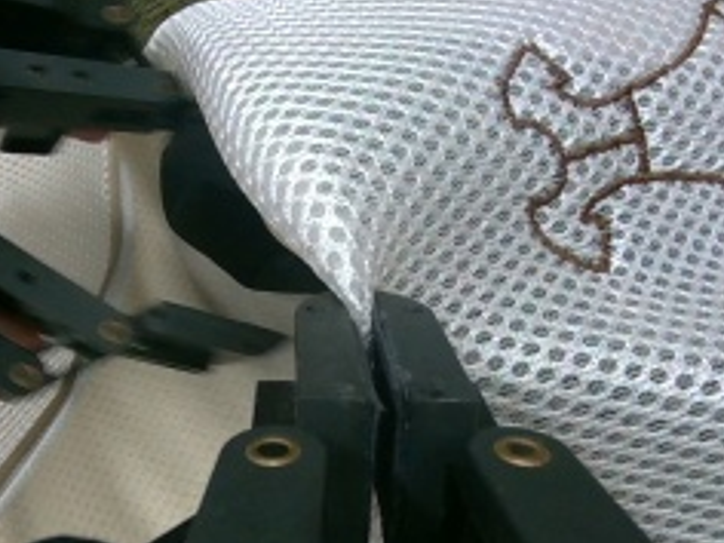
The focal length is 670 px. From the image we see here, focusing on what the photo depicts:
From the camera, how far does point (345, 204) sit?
4.24 inches

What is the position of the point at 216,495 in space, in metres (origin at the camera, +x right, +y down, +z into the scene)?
(-0.014, 0.021, 0.061)

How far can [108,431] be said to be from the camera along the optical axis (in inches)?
8.55

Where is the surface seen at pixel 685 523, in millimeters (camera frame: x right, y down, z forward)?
(58, 46, 124)

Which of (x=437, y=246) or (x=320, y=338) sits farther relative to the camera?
(x=437, y=246)

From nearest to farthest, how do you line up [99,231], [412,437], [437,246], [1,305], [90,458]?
[412,437] → [437,246] → [1,305] → [90,458] → [99,231]

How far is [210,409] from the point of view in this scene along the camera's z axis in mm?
214

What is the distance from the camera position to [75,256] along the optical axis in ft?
0.826

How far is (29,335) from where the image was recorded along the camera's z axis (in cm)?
14.7

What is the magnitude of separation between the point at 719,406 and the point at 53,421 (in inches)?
7.85

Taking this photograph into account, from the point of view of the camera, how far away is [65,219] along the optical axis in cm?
26.1

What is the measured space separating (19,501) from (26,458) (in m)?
0.014

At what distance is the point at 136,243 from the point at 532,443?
0.200 metres

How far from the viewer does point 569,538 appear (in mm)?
58

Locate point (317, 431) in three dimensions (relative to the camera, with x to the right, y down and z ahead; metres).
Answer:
(-0.005, 0.019, 0.077)

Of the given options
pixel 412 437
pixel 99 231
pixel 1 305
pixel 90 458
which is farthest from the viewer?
pixel 99 231

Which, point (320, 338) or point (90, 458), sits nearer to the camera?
point (320, 338)

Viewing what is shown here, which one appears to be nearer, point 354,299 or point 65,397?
point 354,299

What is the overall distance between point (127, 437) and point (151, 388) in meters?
0.018

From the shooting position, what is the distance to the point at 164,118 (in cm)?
17.2

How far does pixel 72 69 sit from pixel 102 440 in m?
0.122

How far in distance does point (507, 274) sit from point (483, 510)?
6.6 cm

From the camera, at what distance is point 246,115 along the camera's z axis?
0.120 m
